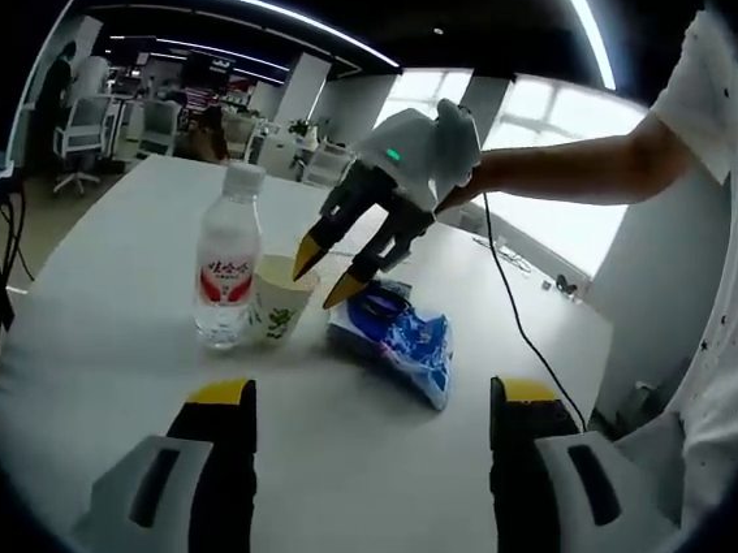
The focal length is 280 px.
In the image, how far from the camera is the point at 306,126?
310.6cm

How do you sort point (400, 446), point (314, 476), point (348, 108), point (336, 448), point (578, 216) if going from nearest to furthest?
point (314, 476), point (336, 448), point (400, 446), point (578, 216), point (348, 108)

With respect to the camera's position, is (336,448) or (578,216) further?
(578,216)

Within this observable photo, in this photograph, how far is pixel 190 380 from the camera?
192mm

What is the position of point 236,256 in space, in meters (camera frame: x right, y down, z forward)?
(-0.105, -0.014, 0.198)

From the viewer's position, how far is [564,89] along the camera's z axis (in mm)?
1823

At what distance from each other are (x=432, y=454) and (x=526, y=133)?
3.11 metres

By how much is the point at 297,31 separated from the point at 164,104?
352.0cm

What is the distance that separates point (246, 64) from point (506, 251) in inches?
248.63

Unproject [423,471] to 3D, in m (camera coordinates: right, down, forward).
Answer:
(0.049, 0.182, 0.203)

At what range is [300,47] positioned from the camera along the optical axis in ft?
13.04

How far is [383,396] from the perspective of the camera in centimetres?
27.8

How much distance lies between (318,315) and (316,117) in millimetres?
6645

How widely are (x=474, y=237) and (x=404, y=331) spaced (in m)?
1.51

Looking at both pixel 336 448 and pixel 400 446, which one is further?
pixel 400 446

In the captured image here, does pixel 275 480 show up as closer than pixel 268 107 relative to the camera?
Yes

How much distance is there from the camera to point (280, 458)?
172 mm

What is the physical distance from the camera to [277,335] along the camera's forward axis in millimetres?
268

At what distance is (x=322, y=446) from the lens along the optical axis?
0.646 feet

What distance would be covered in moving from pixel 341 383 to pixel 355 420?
48 millimetres

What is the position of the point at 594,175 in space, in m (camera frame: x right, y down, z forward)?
(0.216, -0.094, 0.182)

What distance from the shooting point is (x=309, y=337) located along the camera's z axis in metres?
0.32

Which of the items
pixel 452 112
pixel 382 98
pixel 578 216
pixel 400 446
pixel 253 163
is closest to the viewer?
pixel 452 112
